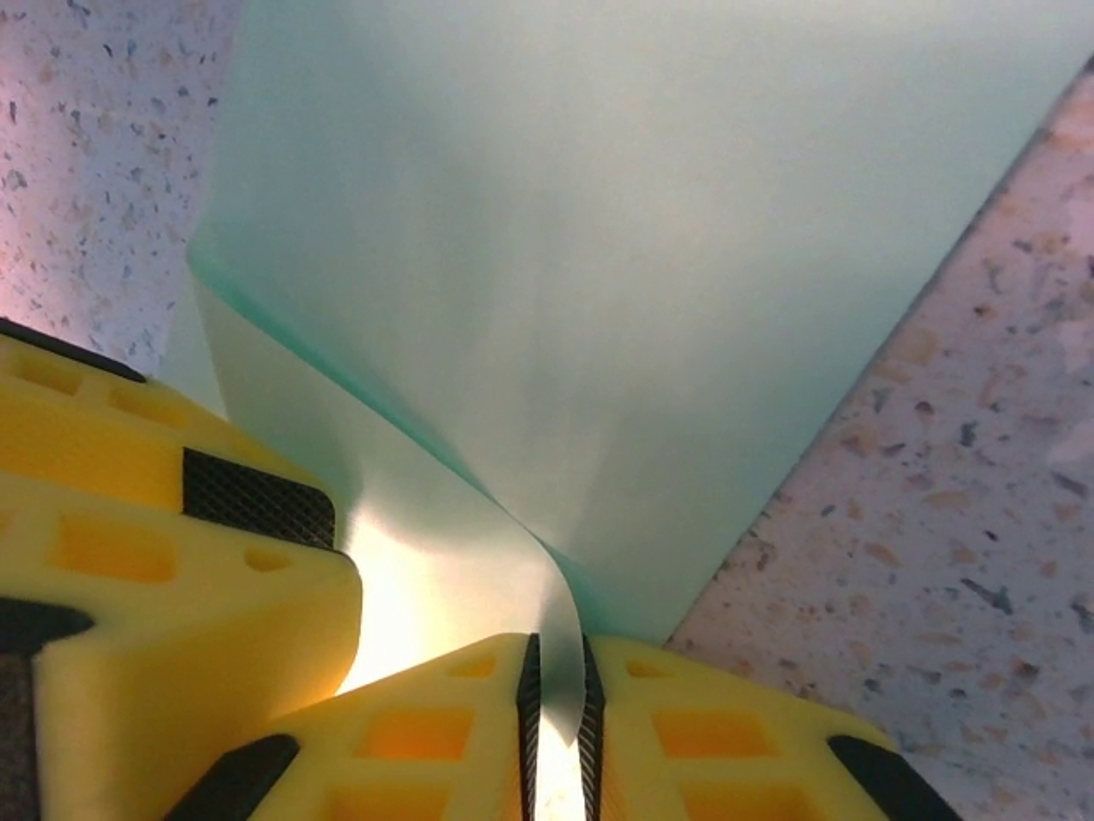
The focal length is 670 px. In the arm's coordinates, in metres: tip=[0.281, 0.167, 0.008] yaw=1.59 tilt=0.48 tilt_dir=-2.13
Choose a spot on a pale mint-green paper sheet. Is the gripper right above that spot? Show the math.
Pale mint-green paper sheet: at (605, 243)
Spot straight below the gripper: (561, 664)
Offset right in the picture: about 0.006 m
Offset up in the picture: about 0.057 m
Picture right, in the arm's axes = (cos(yaw), sin(yaw)) = (cos(1.59), sin(1.59)) = (-0.019, 1.000)
Picture up, in the arm's axes = (-sin(yaw), cos(yaw)) = (-1.000, -0.019)
Move = offset right * picture right + offset up * picture up = 0.006 * (-0.019, 1.000) + 0.057 * (-1.000, -0.019) = (-0.057, 0.005) m
Target = tip + move = (0.281, 0.167) + (-0.057, 0.005) = (0.224, 0.172) m
Length of the move = sqrt((-0.057)^2 + 0.005^2) = 0.057 m
Lined up (within 0.02 m)? 0.057 >= 0.02, so no
